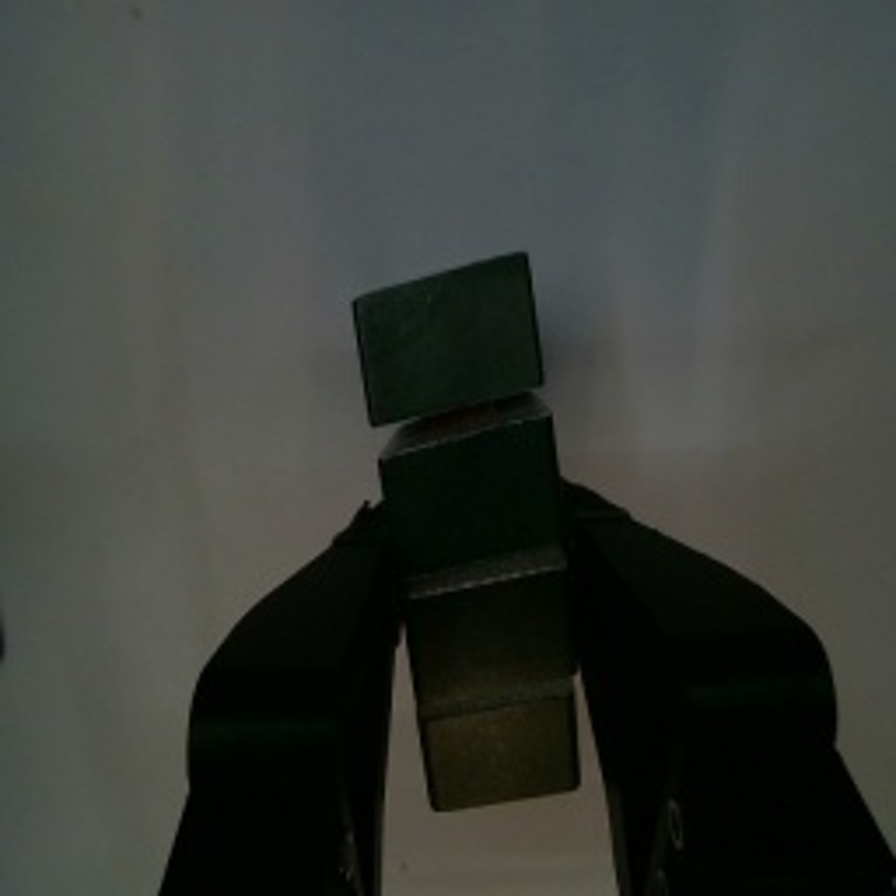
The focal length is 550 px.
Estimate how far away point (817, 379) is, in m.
0.168
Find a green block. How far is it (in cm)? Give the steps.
Pixel: (456, 351)
Edge pixels: (363, 360), (536, 320)
Size in the image = √((536 - 363)² + (360 - 320)²) = 178 px
Real size ≈ 3.0 cm
Distance from the camera = focal length × real size / size in the image = 550 × 3.0 / 178 = 9.3 cm
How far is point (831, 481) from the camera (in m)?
0.173
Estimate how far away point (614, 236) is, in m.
0.164
